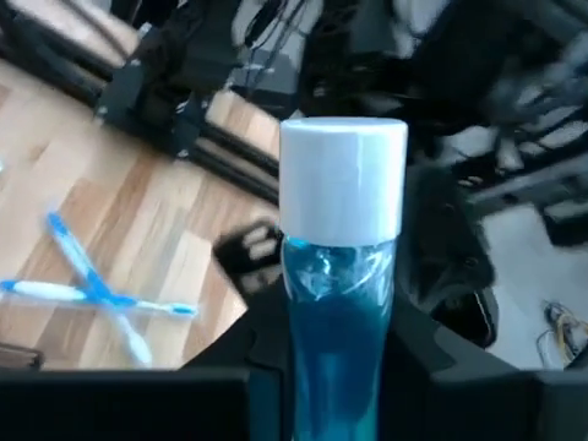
Q1. How far away does the small blue bottle seen at 339,276 sit from the point where this was shot, in cm? A rough figure will do.
A1. Approx. 7 cm.

Q2. How far away does the white cap seen at 343,154 sit from the point where this was shot, in cm? A rough figure will do.
A2. Approx. 6 cm.

Q3. How far away does pixel 522,292 sit from the point where this was shot, in cm? A rough figure will do.
A3. Approx. 286 cm.

Q4. How far away does pixel 222,251 sit from the point where this was shot, in cm? A rough figure will do.
A4. Approx. 21 cm.

Q5. How far away does pixel 180,81 sit from the point where this was shot, in cm? A rough figure will do.
A5. Approx. 44 cm.

Q6. How far away does pixel 562,299 sit from the point where this was shot, in cm? A rough figure will do.
A6. Approx. 321 cm.

Q7. what depth is pixel 316,67 at
I need it in cm. A rough figure will do.
A7. Approx. 27 cm.

Q8. Report the depth value at pixel 546,185. I need it in cm. A rough figure will do.
A8. Approx. 15 cm.

